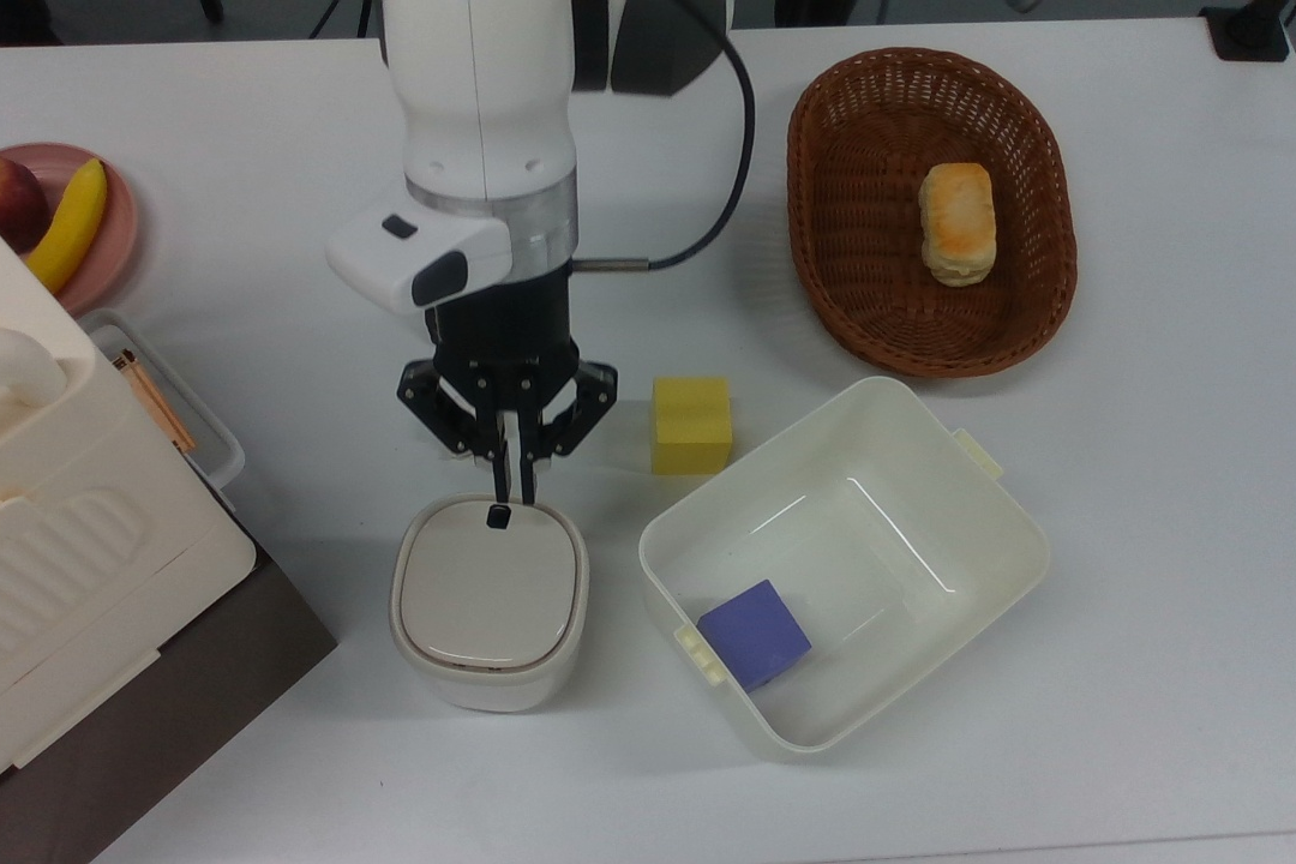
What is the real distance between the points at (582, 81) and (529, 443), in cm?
21.1
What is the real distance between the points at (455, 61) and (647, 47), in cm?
12.5
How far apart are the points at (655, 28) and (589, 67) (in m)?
0.041
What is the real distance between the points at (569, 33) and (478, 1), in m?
0.051
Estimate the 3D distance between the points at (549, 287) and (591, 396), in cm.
8.5
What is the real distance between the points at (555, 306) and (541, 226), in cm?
5.7
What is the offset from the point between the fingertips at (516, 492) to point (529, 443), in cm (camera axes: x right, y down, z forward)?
1.1, -3.2, -4.3
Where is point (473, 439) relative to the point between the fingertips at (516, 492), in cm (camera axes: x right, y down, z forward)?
-2.4, -3.4, -3.6
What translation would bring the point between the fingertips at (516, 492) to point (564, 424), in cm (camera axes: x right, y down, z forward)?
3.2, -4.4, -3.2
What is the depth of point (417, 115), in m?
0.503
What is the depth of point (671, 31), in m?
0.544
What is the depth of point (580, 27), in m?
0.543
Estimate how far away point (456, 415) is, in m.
0.661
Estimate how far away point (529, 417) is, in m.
0.627
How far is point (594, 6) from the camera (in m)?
0.537
